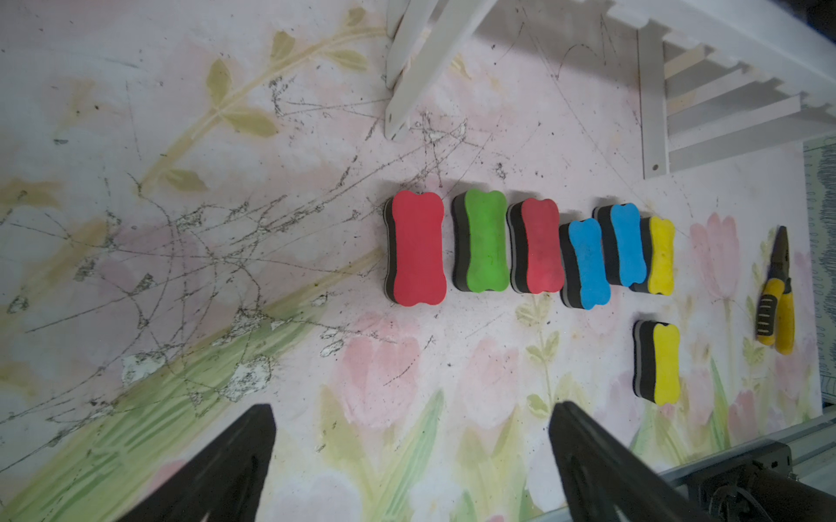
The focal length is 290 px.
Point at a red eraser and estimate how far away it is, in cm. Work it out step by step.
Pixel: (416, 281)
Endpoints: (389, 248), (442, 248)
Size in the image = 442 − 389 = 53 px
Actual size ≈ 3.6 cm
Depth = focal length × actual size / size in the image = 290 × 3.6 / 53 = 19.7 cm
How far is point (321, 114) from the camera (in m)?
0.196
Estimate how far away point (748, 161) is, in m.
0.394
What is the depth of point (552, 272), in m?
0.236
